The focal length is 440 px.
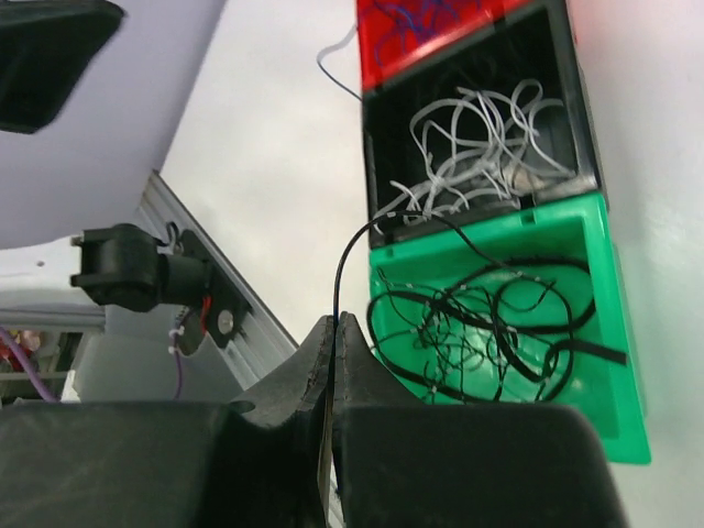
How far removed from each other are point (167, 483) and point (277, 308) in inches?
17.53

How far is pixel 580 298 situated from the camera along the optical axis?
265 millimetres

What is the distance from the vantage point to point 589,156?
207 millimetres

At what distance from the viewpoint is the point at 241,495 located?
0.039 m

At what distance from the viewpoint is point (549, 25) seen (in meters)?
0.246

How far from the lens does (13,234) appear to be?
2.210 feet

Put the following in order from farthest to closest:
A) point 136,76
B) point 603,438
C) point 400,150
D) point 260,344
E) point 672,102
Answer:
1. point 136,76
2. point 260,344
3. point 400,150
4. point 672,102
5. point 603,438

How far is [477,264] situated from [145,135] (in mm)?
639

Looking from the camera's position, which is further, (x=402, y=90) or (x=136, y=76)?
(x=136, y=76)

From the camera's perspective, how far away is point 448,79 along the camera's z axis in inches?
11.55

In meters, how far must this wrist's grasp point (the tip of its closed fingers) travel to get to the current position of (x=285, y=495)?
0.094

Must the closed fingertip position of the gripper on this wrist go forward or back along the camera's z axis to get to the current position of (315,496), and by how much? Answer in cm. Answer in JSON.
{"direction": "back", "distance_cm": 8.4}

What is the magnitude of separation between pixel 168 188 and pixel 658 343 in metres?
0.684

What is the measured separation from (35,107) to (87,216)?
24.40 inches

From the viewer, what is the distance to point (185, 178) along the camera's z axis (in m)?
0.673

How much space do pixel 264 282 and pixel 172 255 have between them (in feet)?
0.389

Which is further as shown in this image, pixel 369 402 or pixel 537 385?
pixel 537 385

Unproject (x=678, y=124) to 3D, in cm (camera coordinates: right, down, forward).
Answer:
(18.8, -8.2, 24.9)

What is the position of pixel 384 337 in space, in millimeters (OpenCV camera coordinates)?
(22, 50, 311)

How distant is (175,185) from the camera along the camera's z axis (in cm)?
69.5

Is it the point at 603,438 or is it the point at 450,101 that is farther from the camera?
the point at 450,101

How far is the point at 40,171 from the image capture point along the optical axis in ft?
2.127

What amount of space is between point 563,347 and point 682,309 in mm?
88

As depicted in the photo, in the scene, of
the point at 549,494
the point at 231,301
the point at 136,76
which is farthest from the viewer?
the point at 136,76

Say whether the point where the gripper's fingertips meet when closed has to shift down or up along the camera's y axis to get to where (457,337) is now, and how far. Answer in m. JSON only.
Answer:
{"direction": "down", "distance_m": 0.032}

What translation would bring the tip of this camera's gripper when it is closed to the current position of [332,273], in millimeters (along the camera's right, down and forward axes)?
(-16, -13, 272)

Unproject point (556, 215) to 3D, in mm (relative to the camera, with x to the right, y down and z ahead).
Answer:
(99, -26, 213)
